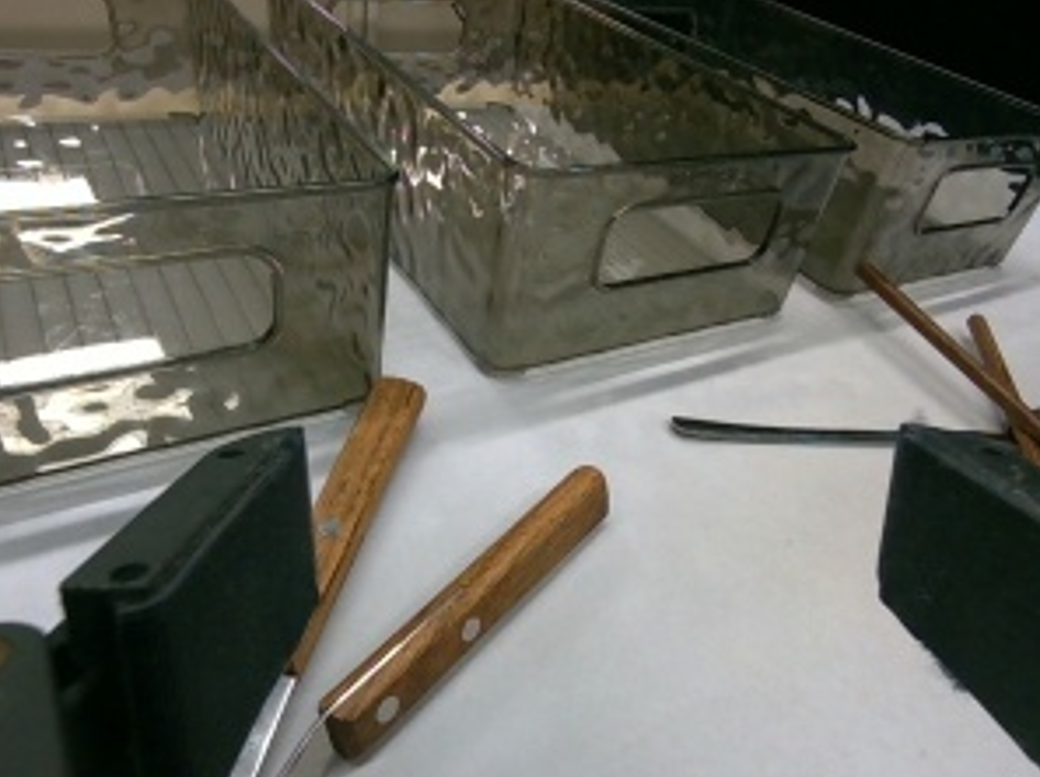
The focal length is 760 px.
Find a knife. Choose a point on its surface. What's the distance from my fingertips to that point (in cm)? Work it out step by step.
Where the fingertips would meet: pixel (603, 463), depth: about 11.4 cm
Knife: pixel (365, 705), depth: about 15.5 cm
Ahead = object depth - fingertip depth = 15.5 - 11.4 = 4.1 cm
Right of the fingertips: about -4.5 cm
Down from the fingertips: about 5.2 cm
Distance = sqrt(ahead^2 + right^2 + down^2) = sqrt(4.1^2 + (-4.5)^2 + 5.2^2) = 8.0 cm
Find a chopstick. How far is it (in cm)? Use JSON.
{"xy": [985, 337], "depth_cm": 33.1}
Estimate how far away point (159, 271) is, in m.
0.179
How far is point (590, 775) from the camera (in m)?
0.162
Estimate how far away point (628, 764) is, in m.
0.165
